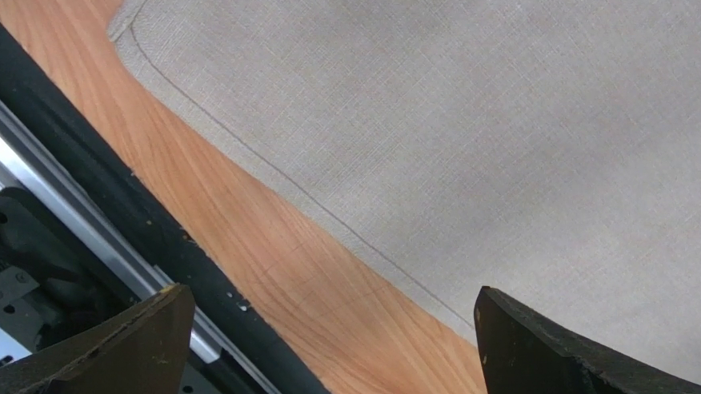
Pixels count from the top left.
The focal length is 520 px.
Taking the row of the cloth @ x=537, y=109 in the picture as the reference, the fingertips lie below it.
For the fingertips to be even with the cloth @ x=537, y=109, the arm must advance 124 mm.
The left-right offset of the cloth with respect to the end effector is 96 mm right.
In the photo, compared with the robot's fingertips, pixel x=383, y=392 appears lower.
